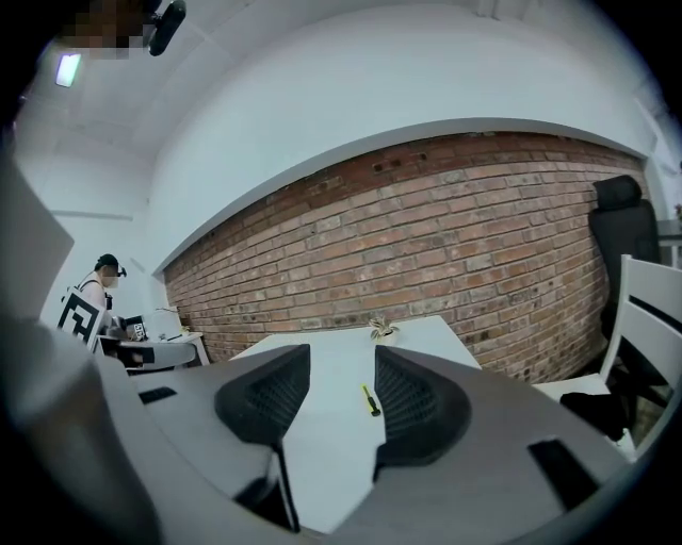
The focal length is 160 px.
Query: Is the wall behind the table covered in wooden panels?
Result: No, it is brick with white above.
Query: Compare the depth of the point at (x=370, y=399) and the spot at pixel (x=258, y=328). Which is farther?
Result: the spot at pixel (x=258, y=328)
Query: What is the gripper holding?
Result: Nothing; its jaws are open.
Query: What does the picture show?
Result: A gripper's open jaws point toward a white table with a small potted plant and a thin yellow and black tool on it, with a brick wall behind and chairs to the right.
